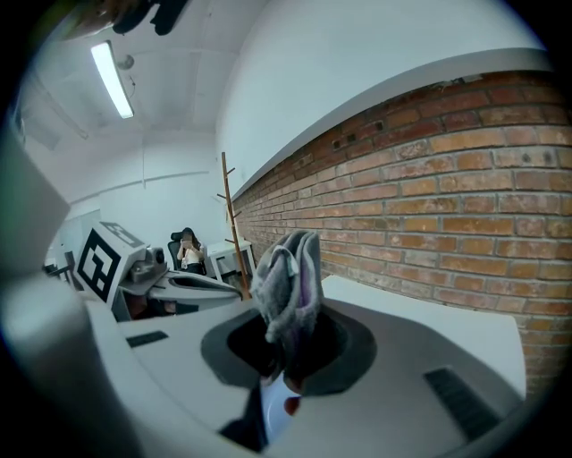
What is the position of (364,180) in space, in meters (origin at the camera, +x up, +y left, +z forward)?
(0.183, -0.286, 0.466)

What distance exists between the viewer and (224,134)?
1.569 meters

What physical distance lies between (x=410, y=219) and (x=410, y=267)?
0.562 ft

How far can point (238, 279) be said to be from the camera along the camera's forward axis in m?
2.367

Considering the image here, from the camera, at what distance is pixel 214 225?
2416 millimetres

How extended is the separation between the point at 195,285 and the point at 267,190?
106.2 centimetres

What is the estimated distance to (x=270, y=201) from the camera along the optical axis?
3.736 ft

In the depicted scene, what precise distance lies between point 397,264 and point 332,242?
318 millimetres

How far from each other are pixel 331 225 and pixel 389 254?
295mm

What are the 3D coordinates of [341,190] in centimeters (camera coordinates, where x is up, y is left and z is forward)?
(16.7, -22.9, 56.2)

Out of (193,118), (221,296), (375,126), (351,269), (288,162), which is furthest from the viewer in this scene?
(193,118)

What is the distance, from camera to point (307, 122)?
0.445 m

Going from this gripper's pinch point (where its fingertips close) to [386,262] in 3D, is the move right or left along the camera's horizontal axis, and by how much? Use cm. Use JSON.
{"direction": "right", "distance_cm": 37.9}

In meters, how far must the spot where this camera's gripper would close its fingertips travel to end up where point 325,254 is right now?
0.651

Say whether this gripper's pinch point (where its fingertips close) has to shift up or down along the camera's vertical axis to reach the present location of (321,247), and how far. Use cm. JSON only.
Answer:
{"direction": "down", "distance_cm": 5.5}

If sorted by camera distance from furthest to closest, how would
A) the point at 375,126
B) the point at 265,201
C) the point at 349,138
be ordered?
the point at 265,201 > the point at 349,138 > the point at 375,126

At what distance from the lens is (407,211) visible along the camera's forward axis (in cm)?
35.9

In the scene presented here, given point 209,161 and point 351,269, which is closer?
point 351,269

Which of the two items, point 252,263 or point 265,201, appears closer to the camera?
point 265,201

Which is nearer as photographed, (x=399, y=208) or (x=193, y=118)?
(x=399, y=208)

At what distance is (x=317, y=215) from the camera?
71.3 centimetres

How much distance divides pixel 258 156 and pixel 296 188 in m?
0.341

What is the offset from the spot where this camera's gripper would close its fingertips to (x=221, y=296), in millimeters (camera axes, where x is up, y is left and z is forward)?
(-23, 69, 24)

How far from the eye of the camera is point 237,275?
8.377 feet

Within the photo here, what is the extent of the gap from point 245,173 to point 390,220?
110.8 centimetres

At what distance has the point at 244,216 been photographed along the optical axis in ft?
6.290

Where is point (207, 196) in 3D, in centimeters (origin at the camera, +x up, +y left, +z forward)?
(60.5, 157.0, 232.6)
